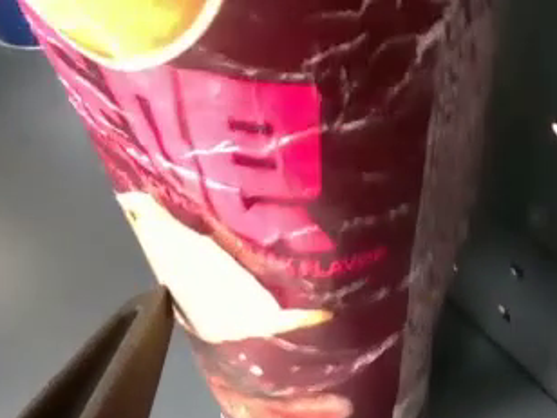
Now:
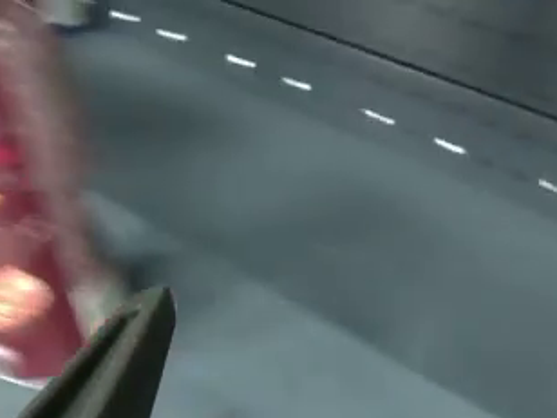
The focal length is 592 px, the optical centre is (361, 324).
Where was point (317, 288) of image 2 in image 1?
out of view
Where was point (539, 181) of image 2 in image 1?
out of view
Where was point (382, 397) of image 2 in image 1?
out of view
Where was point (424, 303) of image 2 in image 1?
out of view
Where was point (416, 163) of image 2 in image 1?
out of view
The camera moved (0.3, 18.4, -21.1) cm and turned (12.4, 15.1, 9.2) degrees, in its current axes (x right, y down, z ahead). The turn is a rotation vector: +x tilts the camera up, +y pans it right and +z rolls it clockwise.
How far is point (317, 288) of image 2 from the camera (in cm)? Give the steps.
Same point in image 1: out of view, so can't triangulate
Depth by eye ≈ 31.6 cm
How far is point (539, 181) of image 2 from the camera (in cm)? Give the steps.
Same point in image 1: out of view, so can't triangulate
Depth by eye ≈ 35.4 cm
